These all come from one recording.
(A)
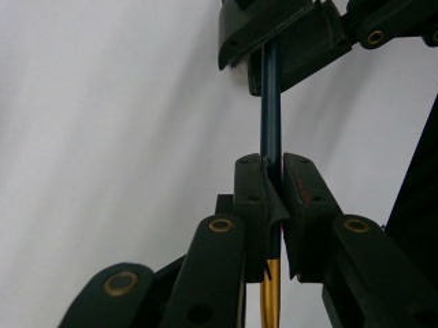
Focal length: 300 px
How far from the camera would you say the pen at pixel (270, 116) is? 0.087 m
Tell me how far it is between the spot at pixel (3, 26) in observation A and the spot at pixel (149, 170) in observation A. 0.127 m
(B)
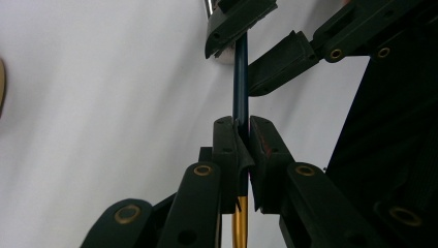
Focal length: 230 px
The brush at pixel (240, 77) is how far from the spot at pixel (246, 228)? 0.061 m
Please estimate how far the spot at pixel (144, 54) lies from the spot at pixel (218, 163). 0.152 m
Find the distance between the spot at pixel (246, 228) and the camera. 0.090 m
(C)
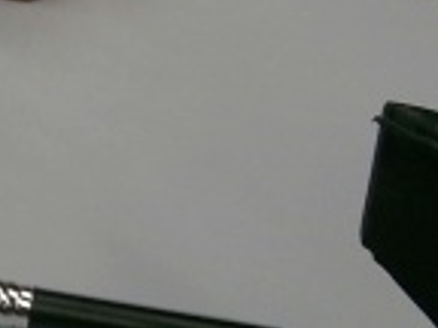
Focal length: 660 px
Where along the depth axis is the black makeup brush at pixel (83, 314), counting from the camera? 0.181 m
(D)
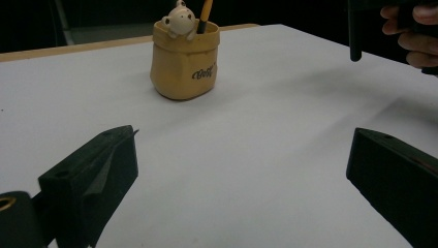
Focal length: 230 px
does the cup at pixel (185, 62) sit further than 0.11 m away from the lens Yes
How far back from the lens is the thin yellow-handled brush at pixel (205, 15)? 0.221 m
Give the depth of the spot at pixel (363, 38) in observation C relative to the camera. 0.369 m
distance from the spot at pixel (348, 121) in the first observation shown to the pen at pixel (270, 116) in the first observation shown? 0.118 m
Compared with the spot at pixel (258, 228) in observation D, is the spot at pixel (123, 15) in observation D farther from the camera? Yes
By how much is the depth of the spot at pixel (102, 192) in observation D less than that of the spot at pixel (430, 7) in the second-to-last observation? 0.347 m
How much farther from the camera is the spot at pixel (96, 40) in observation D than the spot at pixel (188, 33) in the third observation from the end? 1.298 m
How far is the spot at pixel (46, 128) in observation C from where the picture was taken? 0.250 m
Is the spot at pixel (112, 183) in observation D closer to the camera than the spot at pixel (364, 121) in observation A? Yes
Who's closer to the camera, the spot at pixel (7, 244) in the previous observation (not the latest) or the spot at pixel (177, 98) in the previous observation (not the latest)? The spot at pixel (7, 244) in the previous observation (not the latest)
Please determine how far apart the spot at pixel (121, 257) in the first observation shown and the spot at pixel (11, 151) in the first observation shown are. 0.096 m
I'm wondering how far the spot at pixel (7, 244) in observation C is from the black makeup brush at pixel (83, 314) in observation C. 0.041 m
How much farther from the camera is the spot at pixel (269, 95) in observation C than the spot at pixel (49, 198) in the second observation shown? 0.114 m
